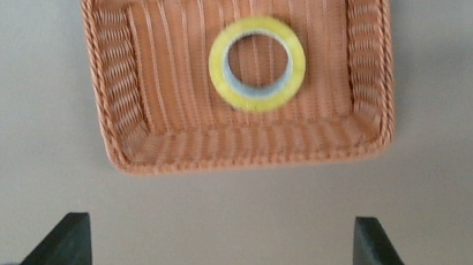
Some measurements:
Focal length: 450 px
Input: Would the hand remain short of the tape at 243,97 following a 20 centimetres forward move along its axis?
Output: Yep.
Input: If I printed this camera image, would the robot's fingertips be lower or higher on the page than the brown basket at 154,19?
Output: Lower.
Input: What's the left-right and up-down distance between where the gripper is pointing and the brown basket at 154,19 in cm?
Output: left 11.5, up 9.5
